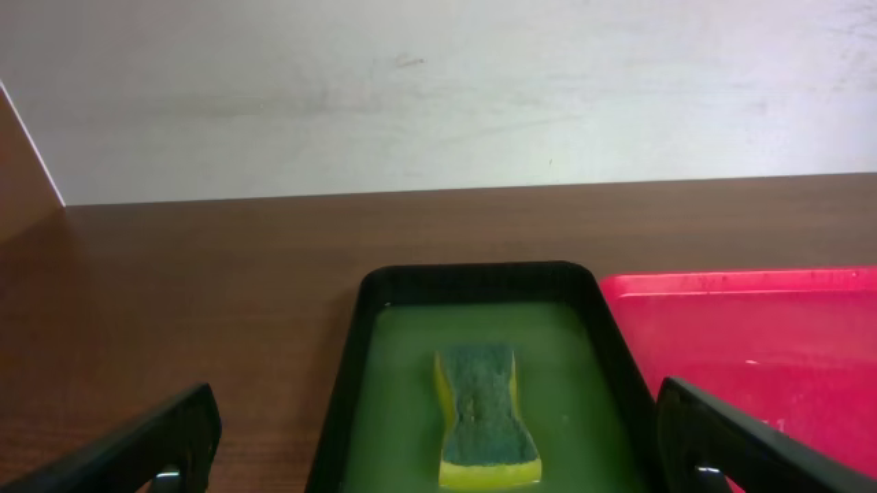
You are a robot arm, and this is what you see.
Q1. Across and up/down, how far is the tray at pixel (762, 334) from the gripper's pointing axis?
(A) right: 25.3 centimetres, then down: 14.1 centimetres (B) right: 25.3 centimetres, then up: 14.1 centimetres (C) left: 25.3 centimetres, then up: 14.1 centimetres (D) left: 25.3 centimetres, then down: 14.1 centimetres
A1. A

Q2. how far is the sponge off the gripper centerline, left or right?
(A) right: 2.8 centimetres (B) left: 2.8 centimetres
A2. A

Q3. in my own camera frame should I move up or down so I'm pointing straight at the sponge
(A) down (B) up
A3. A

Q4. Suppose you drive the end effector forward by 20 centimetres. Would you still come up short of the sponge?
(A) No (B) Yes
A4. A

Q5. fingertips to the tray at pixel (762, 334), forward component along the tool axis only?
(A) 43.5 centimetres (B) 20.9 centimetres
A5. B

